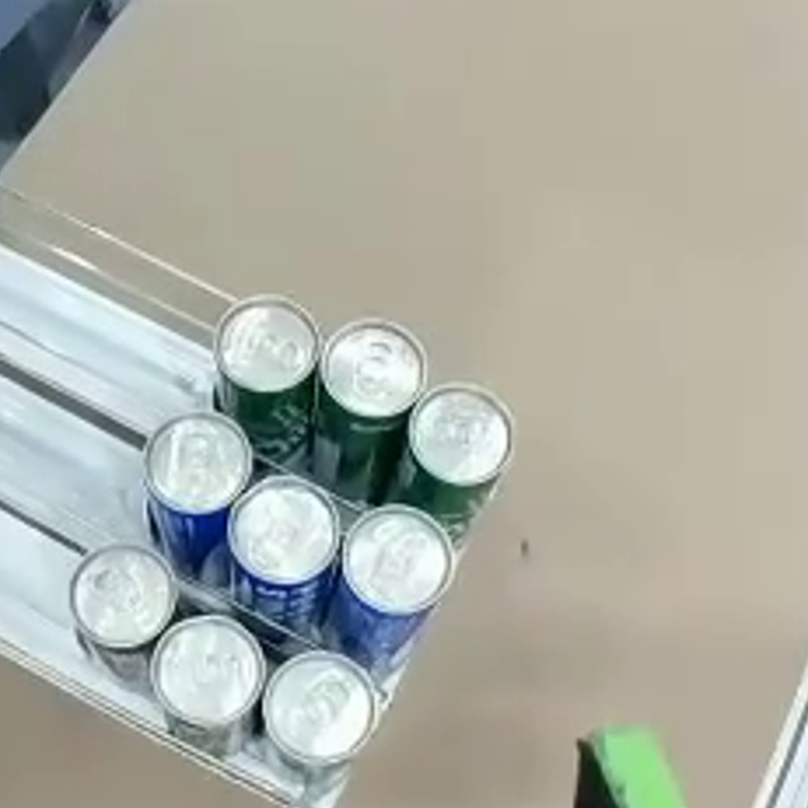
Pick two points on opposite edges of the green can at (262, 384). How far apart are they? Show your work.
Physical size ≈ 4.6 cm
Edges: (218, 384), (313, 384)
Size in pixels = 313 − 218 = 95 px
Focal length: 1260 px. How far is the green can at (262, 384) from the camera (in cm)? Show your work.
Depth = focal length × physical size / size in pixels = 1260 × 4.6 / 95 = 61.0 cm
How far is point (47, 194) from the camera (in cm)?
81.6
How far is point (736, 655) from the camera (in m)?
0.689
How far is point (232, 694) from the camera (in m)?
0.561
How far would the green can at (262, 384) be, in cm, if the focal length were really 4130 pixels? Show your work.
Depth = focal length × physical size / size in pixels = 4130 × 4.6 / 95 = 200.0 cm
